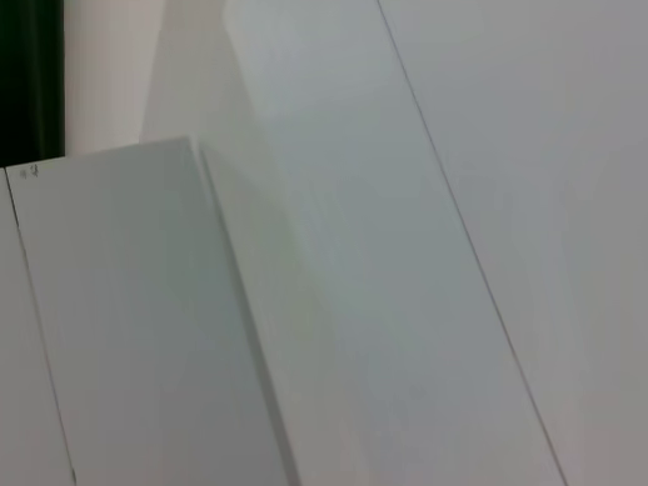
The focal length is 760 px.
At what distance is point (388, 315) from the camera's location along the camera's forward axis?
860mm

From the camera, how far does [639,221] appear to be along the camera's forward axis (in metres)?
0.52

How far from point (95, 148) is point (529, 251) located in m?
2.29

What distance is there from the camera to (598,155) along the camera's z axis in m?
0.54

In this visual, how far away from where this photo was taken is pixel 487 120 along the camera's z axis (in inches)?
25.13

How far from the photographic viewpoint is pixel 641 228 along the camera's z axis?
1.694 feet

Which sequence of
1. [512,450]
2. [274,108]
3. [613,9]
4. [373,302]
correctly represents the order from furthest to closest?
[274,108]
[373,302]
[512,450]
[613,9]

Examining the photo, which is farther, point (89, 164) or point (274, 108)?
point (89, 164)

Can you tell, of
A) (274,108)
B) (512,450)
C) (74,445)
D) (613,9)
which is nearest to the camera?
(613,9)

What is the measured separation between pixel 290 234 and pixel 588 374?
630mm

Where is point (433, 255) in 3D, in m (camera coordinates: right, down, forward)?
(0.108, 0.012, 0.752)

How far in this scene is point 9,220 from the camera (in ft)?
4.84

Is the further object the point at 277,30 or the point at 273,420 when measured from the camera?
the point at 273,420

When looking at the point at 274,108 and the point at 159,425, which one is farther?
the point at 159,425

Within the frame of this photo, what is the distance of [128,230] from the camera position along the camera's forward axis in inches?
59.02

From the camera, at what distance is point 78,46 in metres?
2.60

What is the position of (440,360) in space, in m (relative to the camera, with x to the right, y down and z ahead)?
(0.120, 0.121, 0.777)

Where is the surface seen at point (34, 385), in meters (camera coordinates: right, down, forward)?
(-0.532, 0.263, 1.389)

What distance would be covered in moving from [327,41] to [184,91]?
0.72 meters

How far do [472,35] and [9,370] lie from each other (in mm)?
1108

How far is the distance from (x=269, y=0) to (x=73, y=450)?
87.5 centimetres

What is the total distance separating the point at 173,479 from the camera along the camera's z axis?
1371 millimetres

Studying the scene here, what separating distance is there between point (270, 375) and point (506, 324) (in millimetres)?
811
